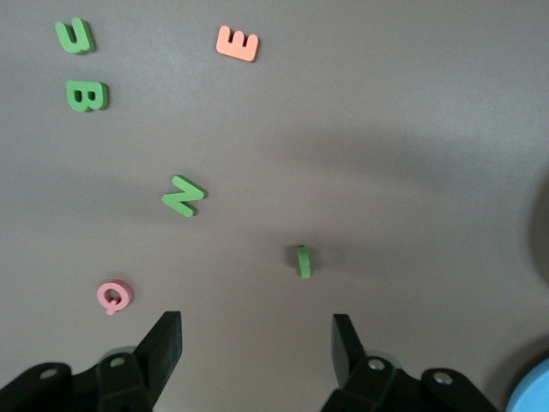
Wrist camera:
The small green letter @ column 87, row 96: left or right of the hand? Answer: Left
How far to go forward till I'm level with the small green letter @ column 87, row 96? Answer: Approximately 0.129 meters
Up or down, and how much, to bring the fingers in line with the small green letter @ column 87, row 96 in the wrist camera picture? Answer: Up: 0.148 meters
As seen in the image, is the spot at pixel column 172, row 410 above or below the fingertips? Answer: Below
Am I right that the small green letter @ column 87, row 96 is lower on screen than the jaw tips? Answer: No
